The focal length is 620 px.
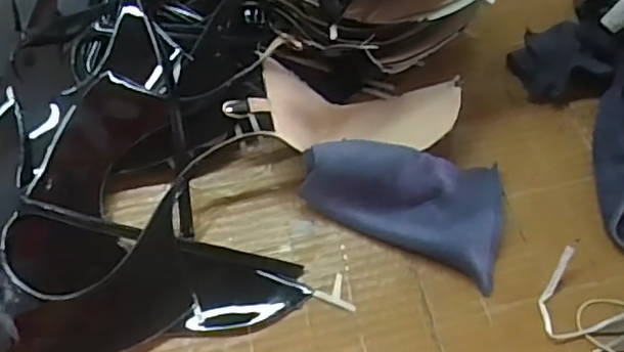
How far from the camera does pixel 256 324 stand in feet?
1.310

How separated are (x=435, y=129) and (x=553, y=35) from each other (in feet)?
0.558

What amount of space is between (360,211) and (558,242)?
0.141 metres

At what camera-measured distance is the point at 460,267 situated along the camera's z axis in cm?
42.0

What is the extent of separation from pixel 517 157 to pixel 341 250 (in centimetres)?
15.8

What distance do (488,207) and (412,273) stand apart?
73 mm

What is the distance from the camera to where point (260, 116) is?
46.0 centimetres

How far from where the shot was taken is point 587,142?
47.3 centimetres

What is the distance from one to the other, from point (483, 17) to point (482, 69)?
0.054m

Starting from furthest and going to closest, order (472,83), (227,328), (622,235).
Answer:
(472,83) > (622,235) > (227,328)

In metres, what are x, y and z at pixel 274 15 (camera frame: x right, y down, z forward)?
(-0.028, -0.121, 0.466)

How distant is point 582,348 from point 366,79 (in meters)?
0.252

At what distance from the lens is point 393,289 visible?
41.5cm

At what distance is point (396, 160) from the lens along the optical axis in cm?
43.2

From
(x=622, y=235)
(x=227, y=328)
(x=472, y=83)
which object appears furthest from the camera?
(x=472, y=83)

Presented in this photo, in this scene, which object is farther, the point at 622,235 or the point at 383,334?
the point at 622,235

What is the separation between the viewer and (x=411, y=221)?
0.430 m

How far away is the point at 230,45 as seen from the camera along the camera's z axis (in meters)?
0.462

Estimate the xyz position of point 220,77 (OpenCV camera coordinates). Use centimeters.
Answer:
(-6.8, -7.3, 45.6)

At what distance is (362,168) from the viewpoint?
16.72 inches

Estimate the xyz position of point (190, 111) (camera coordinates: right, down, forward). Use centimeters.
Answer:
(-8.8, -4.7, 44.7)
